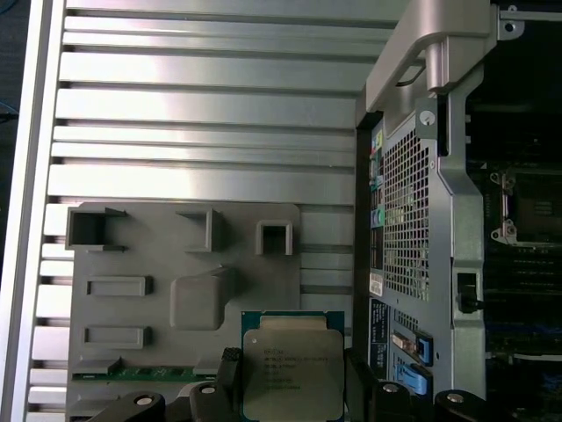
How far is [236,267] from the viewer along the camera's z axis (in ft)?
1.098

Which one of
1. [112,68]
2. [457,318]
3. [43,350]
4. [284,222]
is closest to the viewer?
[457,318]

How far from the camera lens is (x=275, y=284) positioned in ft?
1.097

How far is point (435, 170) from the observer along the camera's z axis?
0.646ft

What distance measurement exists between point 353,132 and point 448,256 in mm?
205

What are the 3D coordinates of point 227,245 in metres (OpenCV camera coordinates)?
(-0.052, 0.029, 0.336)

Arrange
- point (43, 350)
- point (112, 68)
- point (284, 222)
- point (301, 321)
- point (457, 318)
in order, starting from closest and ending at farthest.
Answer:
1. point (301, 321)
2. point (457, 318)
3. point (284, 222)
4. point (43, 350)
5. point (112, 68)

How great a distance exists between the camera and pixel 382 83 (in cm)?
25.6

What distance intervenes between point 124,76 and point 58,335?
26.6 centimetres

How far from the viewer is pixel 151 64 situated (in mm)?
357

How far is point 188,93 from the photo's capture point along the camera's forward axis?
355 millimetres

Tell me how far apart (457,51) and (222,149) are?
0.226 metres

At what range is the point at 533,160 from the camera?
333mm

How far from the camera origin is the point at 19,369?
33.0cm

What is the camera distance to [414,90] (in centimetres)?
28.1

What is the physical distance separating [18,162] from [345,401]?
381 mm

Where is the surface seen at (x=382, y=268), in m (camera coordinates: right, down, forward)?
(0.084, 0.044, 0.289)

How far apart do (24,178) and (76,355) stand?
0.182m

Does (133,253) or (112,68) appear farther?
(112,68)

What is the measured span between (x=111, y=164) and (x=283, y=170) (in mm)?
173

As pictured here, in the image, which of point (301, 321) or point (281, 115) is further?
point (281, 115)

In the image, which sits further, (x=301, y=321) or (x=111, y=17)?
(x=111, y=17)

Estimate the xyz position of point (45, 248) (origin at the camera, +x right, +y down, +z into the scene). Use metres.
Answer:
(-0.234, 0.033, 0.340)
